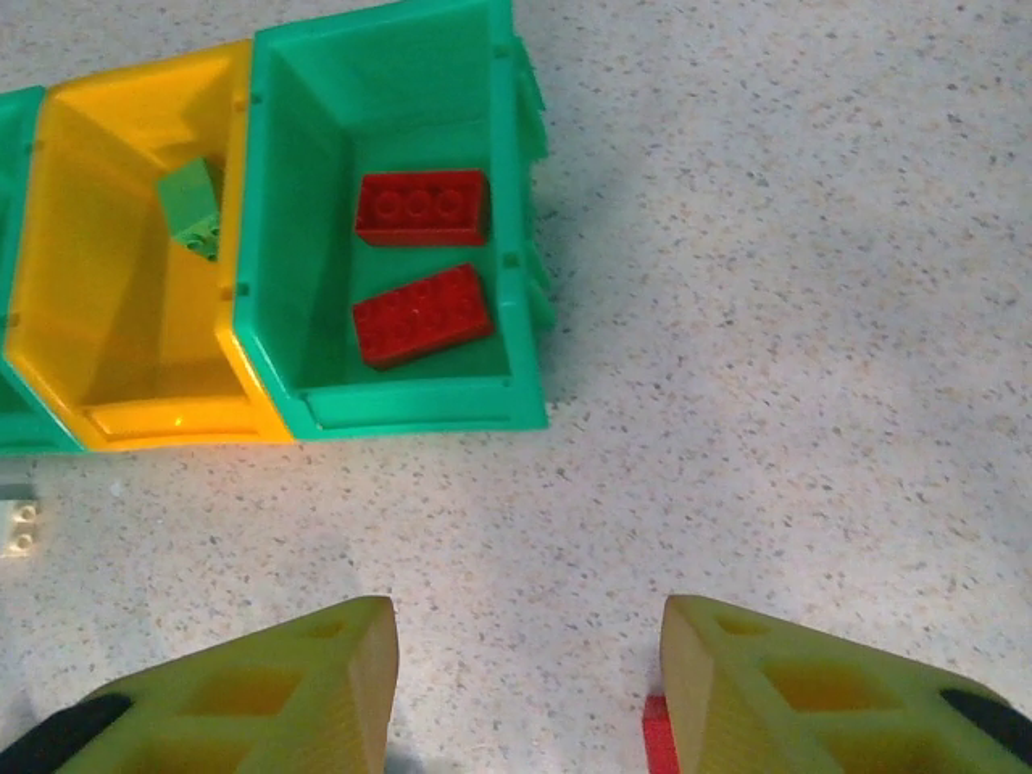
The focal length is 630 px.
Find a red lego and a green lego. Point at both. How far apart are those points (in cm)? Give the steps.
Red lego: at (436, 313), depth ~ 29.6 cm
Green lego: at (187, 192), depth ~ 33.3 cm
Gap across the image ~ 15.4 cm
Depth gap = 33.3 - 29.6 = 3.7 cm
Total distance = sqrt(gap across the image**2 + depth gap**2) = sqrt(15.4**2 + 3.7**2) = 15.8 cm
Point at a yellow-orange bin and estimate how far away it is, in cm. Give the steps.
Position in the image: (120, 329)
Opposite edges: (115, 71), (152, 445)
Apparent size = sqrt((152 - 115)**2 + (445 - 71)**2) = 376 px
Actual size ~ 18.1 cm
Distance from the camera = focal length * actual size / apparent size = 630 * 18.1 / 376 = 30.3 cm
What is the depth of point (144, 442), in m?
0.31
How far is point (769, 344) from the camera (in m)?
0.28
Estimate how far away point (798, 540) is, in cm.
26.3
